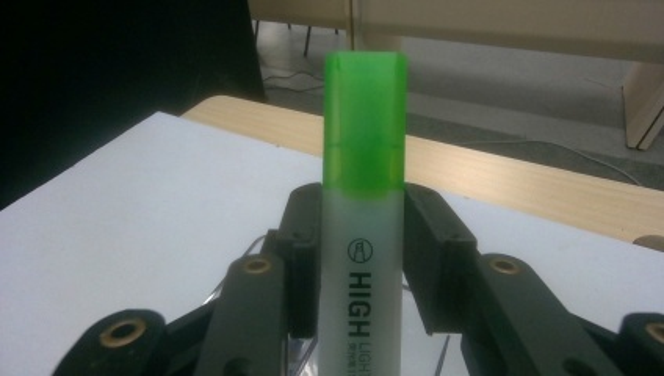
Measure the straight-line distance from the spot at pixel x=508, y=101 to the green-capped highlighter at x=362, y=195.
About 184.2 centimeters.
Straight-line distance, the spot at pixel x=415, y=220 to the spot at pixel x=173, y=193?
About 30.1 centimeters.
nearer the camera? the spot at pixel x=489, y=213 or the spot at pixel x=173, y=193
The spot at pixel x=489, y=213.
Could you work out the distance between the spot at pixel x=276, y=174 and the spot at pixel x=489, y=213?
About 19.6 centimeters.
Quick check: how far is the spot at pixel x=154, y=265 from the spot at pixel x=614, y=249?
About 34.6 centimeters.
Give the depth of the green-capped highlighter at x=362, y=195 relative to the camera.
About 8.2 centimeters.
